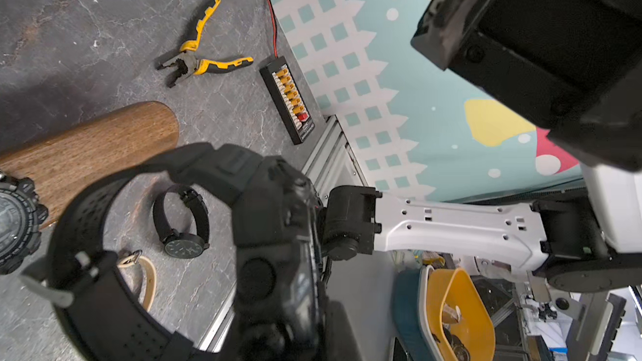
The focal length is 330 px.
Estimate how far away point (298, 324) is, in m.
0.07
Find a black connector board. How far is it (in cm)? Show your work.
Pixel: (275, 72)
Endpoints: (271, 62), (306, 137)
Size in pixels = sqrt((306 - 271)^2 + (137 - 62)^2) = 83 px
Real size ≈ 14.1 cm
Distance = focal length * real size / size in pixels = 330 * 14.1 / 83 = 56.1 cm
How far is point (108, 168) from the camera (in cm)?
23.9
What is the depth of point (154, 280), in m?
0.31
